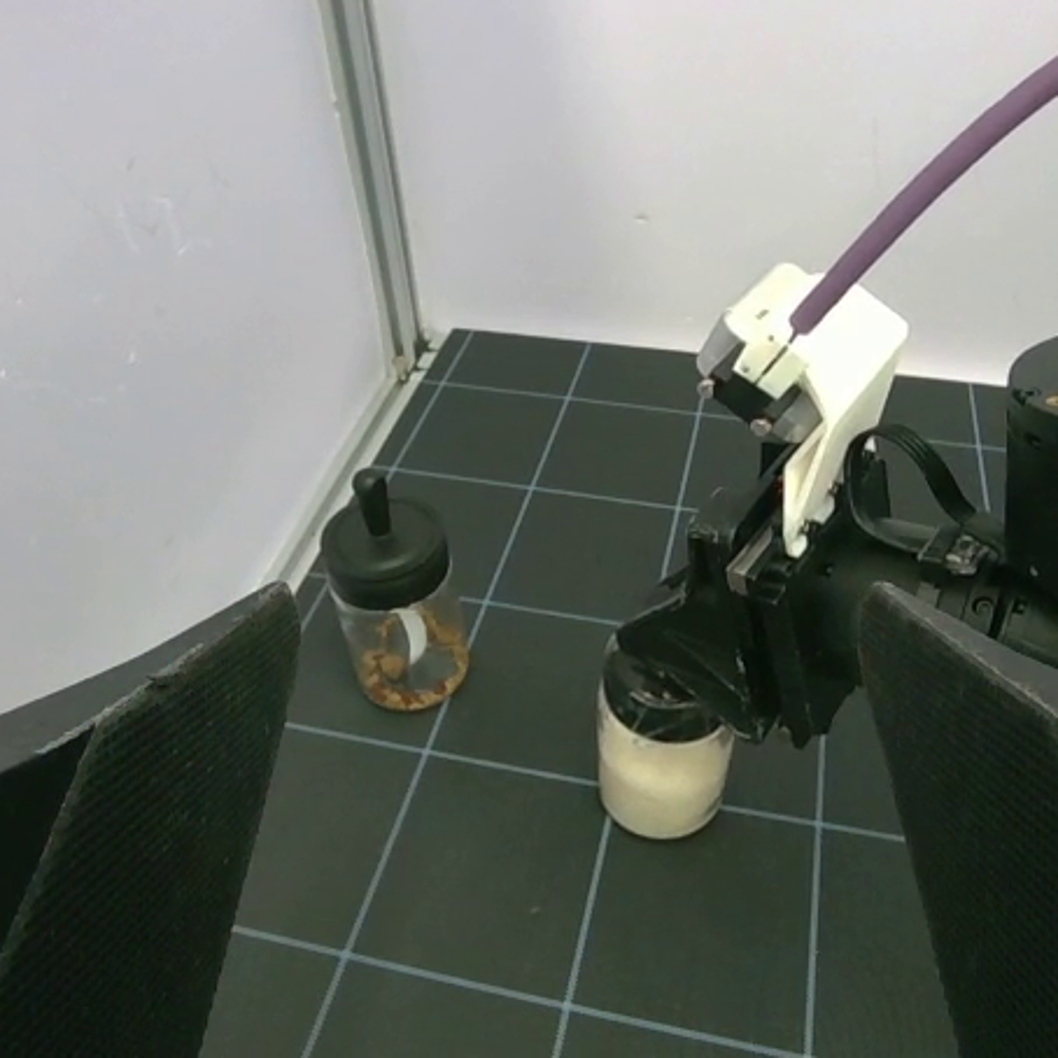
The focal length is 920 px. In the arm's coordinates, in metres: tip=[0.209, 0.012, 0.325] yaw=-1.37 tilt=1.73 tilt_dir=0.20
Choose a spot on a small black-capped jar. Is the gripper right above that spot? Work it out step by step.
Small black-capped jar: at (388, 551)
Spot straight below the gripper: below the image
Error right in the image ≈ -0.099 m
Error up in the image ≈ 0.223 m
Image right, in the arm's axes = (cos(yaw), sin(yaw)) = (cos(-1.37), sin(-1.37)) = (0.199, -0.980)
Image up, in the arm's axes = (-sin(yaw), cos(yaw)) = (0.980, 0.199)
Move = error right × image right + error up × image up = -0.099 × (0.199, -0.980) + 0.223 × (0.980, 0.199) = (0.199, 0.141) m
Target = tip + move = (0.209, 0.012) + (0.199, 0.141) = (0.408, 0.153) m
Distance to move = √(0.199² + 0.141²) = 0.244 m
Lined up (within 0.02 m)? 0.244 ≥ 0.02, so no
